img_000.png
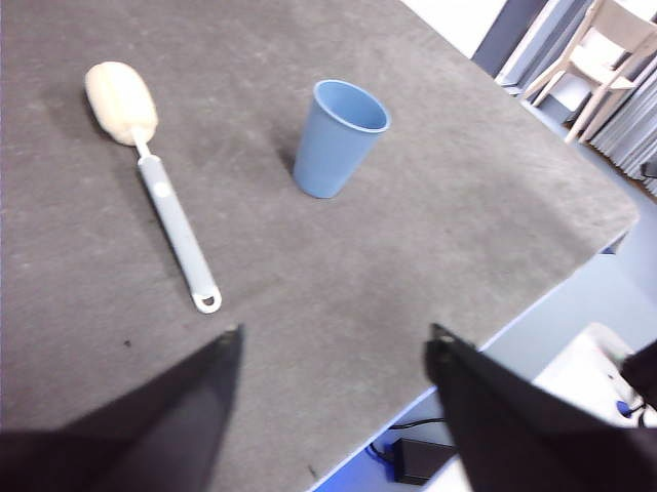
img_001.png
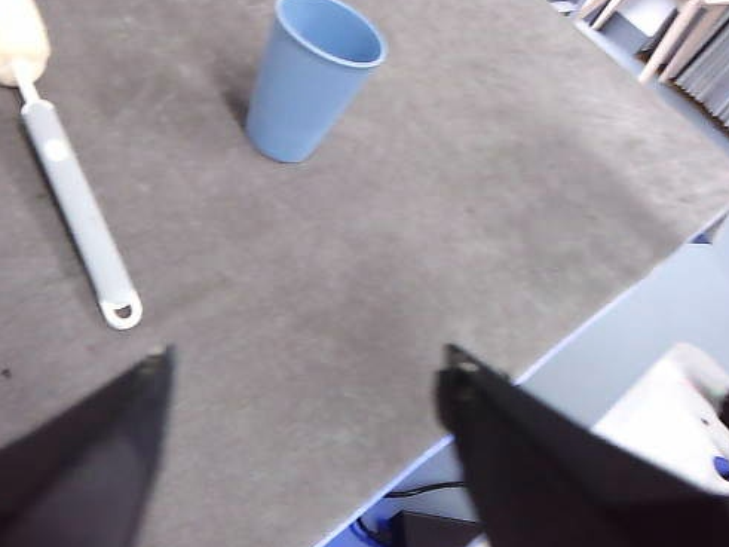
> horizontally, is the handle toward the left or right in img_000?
left
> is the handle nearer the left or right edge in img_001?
left
